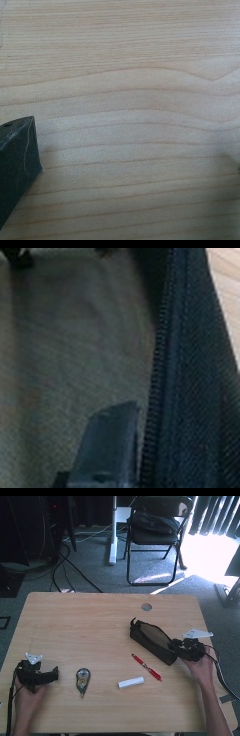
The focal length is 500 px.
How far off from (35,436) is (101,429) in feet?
0.300

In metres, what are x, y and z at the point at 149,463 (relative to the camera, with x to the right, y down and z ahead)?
(0.005, 0.017, 0.084)

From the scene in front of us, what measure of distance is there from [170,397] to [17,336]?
4.92 inches

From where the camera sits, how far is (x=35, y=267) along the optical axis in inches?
9.01

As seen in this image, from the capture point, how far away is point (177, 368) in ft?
0.315

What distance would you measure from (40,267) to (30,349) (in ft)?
0.151

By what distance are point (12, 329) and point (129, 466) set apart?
0.140m

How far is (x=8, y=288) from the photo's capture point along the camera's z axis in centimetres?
22.1

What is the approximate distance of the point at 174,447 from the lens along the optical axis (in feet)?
0.288

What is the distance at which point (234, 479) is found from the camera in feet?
0.307

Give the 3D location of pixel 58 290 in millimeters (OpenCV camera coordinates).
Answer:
(-26, -33, 221)

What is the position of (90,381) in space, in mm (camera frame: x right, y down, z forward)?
(-11, 6, 191)

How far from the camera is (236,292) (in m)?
0.219

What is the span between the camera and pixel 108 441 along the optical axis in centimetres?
8.6

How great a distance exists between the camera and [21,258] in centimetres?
22.9

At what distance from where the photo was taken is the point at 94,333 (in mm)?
206
